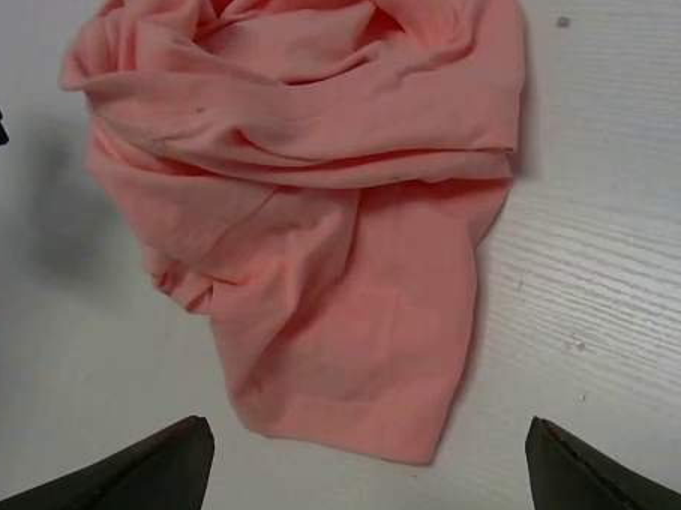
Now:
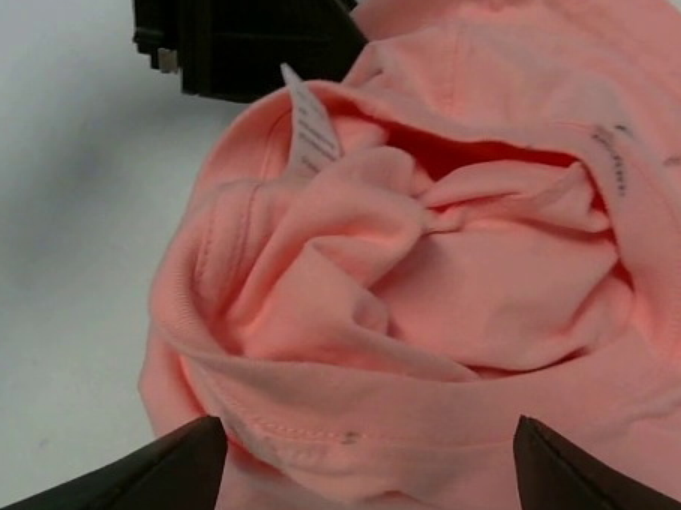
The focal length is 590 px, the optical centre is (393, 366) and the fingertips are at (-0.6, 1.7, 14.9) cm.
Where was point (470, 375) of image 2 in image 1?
[282, 84]
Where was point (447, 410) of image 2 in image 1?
[268, 98]
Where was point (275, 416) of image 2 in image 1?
[148, 113]
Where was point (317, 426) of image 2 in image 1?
[176, 110]
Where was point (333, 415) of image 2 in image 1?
[184, 102]
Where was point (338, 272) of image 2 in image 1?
[159, 27]
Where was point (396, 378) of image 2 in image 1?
[220, 77]
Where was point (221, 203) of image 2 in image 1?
[86, 28]
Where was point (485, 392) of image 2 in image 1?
[294, 91]
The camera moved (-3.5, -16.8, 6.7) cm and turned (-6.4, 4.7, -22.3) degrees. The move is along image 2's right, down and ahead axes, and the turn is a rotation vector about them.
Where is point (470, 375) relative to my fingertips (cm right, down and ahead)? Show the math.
In image 1: (282, 84)
Lens distortion: small
With the camera's turn undone = (282, 84) rotated by (6.4, -4.7, 22.3) degrees = (362, -37)
Parallax in y = -37 − 375 = -412 px
Pixels from centre = -37 − 366 = -403 px
Depth = (focal length × move down − pixels from centre × move ahead) / parallax = (590 × (-16.8) − (-403) × 6.7) / (-412) = (-9912 − (-2700.1)) / (-412) = -7211.9 / (-412) = 17.5 cm
Right of the camera = (x − centre x) × depth / focal length = (470 − 393) × 17.5 / 590 = 2.3 cm
Down from the camera = (y − centre y) × depth / focal length = (375 − 366) × 17.5 / 590 = 0.3 cm
From the fingertips = (right, down, depth) − fingertips = (2.3, 0.3, 17.5) − (-0.6, 1.7, 14.9) = (2.9, -1.4, 2.6) cm
Is that point where the fingertips would close? no
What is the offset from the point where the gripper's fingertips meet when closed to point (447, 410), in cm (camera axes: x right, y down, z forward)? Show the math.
In image 1: (268, 98)
Lens distortion: small
With the camera's turn undone = (268, 98) rotated by (6.4, -4.7, 22.3) degrees = (342, -29)
Parallax in y = -29 − 410 = -439 px
Pixels from centre = -29 − 366 = -395 px
Depth = (focal length × move down − pixels from centre × move ahead) / parallax = (590 × (-16.8) − (-395) × 6.7) / (-439) = (-9912 − (-2646.5)) / (-439) = -7265.5 / (-439) = 16.6 cm
Right of the camera = (x − centre x) × depth / focal length = (447 − 393) × 16.6 / 590 = 1.5 cm
Down from the camera = (y − centre y) × depth / focal length = (410 − 366) × 16.6 / 590 = 1.2 cm
From the fingertips = (right, down, depth) − fingertips = (1.5, 1.2, 16.6) − (-0.6, 1.7, 14.9) = (2.1, -0.5, 1.7) cm
Is that point where the fingertips would close? maybe
